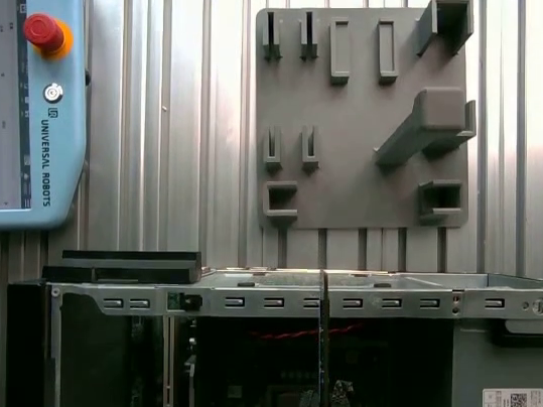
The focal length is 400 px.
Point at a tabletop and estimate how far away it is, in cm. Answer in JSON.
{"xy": [179, 121], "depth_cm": 39.5}
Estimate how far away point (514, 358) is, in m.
0.239
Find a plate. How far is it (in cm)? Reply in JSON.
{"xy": [360, 132], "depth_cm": 38.9}
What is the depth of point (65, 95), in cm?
36.0
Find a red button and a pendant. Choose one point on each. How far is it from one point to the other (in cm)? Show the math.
Red button: at (42, 30), depth ≈ 34.1 cm
Pendant: at (17, 121), depth ≈ 36.5 cm
Gap across the image ≈ 8.1 cm
Depth gap = 36.5 - 34.1 = 2.4 cm
Straight-line distance = √(gap across the image² + depth gap²) = √(8.1² + 2.4²) = 8.4 cm
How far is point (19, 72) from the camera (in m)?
0.364
